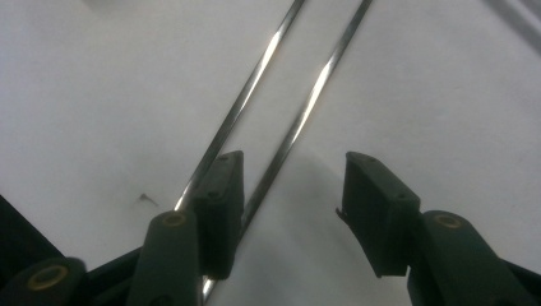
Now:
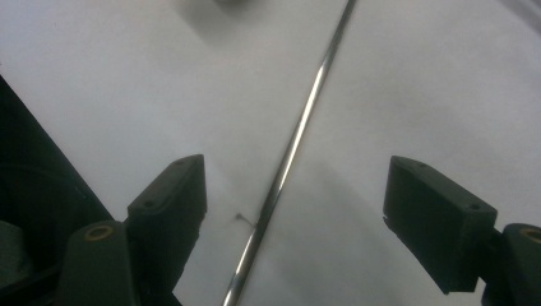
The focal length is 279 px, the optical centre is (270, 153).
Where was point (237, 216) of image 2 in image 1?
[142, 196]
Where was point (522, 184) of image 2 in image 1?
[433, 146]
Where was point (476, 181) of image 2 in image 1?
[387, 146]
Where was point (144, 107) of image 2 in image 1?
[30, 86]
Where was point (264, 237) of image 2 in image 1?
hidden
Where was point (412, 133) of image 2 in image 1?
[322, 98]
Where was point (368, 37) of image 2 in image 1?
out of view
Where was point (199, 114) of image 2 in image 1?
[92, 90]
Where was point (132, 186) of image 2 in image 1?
[28, 173]
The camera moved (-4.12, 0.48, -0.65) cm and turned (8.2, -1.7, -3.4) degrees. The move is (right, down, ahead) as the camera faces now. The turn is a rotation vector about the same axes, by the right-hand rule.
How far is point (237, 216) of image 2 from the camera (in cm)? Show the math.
Same point in image 1: (142, 196)
Lens distortion: small
Without the rotation = (142, 196) rotated by (-8.2, 1.7, 3.4) degrees = (145, 230)
Shift in x = 145 − 237 = -92 px
Pixels from centre = 145 − 270 = -125 px
Depth = (focal length × move right − pixels from centre × move ahead) / shift = (279 × (-4.12) − (-125) × (-0.65)) / (-92) = (-1149.48 − 81.25) / (-92) = -1230.73 / (-92) = 13.4 cm
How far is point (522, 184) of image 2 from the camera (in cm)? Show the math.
Same point in image 1: (433, 146)
Lens distortion: small
Without the rotation = (433, 146) rotated by (-8.2, 1.7, 3.4) degrees = (445, 197)
Shift in x = 445 − 522 = -77 px
Pixels from centre = 445 − 270 = 175 px
Depth = (focal length × move right − pixels from centre × move ahead) / shift = (279 × (-4.12) − 175 × (-0.65)) / (-77) = (-1149.48 − (-113.75)) / (-77) = -1035.73 / (-77) = 13.5 cm
